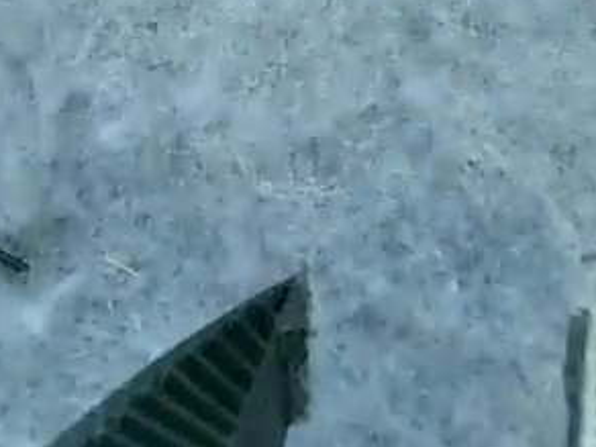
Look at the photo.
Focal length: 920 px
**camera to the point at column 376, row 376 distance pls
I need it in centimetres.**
13.8 centimetres

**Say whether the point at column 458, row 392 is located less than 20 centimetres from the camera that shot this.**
Yes

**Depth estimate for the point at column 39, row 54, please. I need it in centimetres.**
15.4 centimetres

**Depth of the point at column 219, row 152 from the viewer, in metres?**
0.146 metres

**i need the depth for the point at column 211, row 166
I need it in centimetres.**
14.6 centimetres

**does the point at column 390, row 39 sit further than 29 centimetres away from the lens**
No

